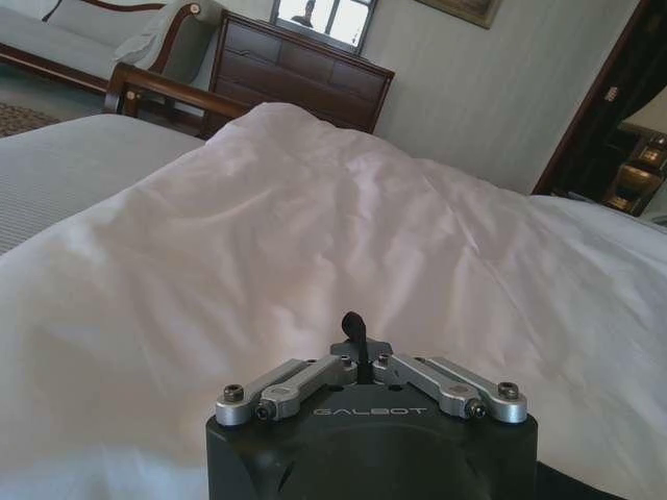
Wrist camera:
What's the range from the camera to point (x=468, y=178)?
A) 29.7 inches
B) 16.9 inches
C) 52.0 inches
C
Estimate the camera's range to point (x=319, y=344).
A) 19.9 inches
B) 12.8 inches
B
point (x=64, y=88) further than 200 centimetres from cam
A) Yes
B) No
A
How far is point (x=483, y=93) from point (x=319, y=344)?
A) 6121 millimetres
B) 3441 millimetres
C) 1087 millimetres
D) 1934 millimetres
B
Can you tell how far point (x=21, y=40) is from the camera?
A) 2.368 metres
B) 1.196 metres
A
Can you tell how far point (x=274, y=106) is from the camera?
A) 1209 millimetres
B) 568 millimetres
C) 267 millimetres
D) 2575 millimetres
A
